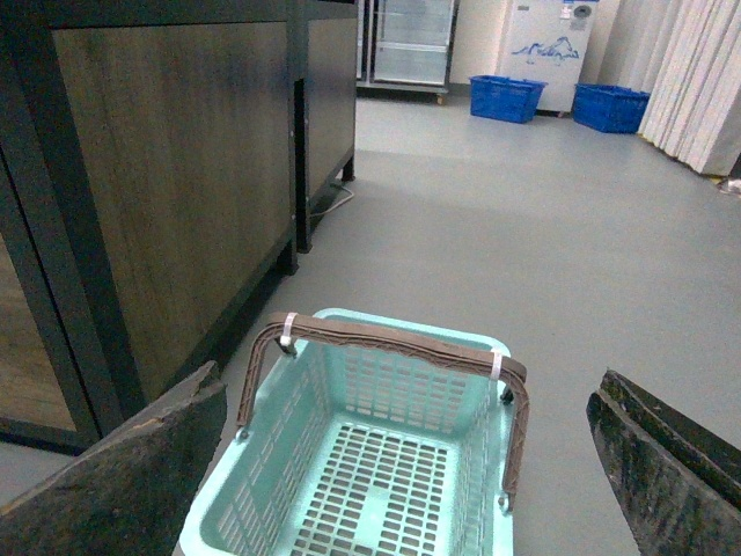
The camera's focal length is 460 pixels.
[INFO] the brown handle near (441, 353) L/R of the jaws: Right.
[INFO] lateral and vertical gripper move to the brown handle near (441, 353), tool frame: Right: 2.2 inches / down: 8.0 inches.
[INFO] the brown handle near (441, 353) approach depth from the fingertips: 10.2 inches.
